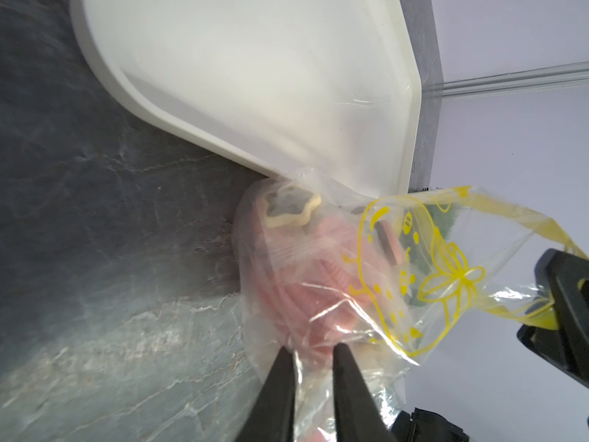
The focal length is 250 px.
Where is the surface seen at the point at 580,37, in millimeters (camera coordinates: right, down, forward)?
(612, -367, 488)

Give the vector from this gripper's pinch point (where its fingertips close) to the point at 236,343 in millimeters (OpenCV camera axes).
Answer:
(-44, 27, 74)

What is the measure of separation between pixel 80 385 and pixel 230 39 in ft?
0.525

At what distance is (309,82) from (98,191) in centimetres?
14.8

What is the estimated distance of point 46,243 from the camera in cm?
9.2

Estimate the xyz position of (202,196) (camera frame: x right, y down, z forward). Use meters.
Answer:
(-0.049, -0.012, 0.136)

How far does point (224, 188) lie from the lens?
146 mm

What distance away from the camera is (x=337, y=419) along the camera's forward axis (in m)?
0.070

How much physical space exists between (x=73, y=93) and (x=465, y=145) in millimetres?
841

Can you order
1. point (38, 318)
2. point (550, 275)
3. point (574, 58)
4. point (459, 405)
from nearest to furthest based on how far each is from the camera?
point (38, 318) → point (550, 275) → point (574, 58) → point (459, 405)

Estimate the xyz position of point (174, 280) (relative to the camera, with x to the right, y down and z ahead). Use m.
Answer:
(-0.060, 0.028, 0.130)

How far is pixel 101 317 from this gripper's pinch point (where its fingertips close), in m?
0.087

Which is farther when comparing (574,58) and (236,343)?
(574,58)

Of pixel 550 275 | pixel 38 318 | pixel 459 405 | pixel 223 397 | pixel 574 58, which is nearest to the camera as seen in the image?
pixel 38 318

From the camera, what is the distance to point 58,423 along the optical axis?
0.101 metres

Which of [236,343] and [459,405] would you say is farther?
[459,405]

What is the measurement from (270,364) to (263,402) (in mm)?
46

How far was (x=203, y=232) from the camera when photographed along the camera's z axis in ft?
0.458

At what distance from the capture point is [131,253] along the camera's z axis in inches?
4.45

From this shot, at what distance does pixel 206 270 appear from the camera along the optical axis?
0.471 ft

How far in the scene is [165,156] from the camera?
0.388 ft

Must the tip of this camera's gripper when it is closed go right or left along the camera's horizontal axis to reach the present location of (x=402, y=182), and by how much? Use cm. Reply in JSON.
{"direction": "right", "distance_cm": 16.6}

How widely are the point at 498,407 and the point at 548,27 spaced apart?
2.732 feet

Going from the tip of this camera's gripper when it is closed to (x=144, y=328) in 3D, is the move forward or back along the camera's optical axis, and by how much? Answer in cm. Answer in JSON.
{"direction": "forward", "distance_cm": 2.6}

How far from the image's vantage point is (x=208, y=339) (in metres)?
0.151

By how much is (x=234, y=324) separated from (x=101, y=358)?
0.232ft
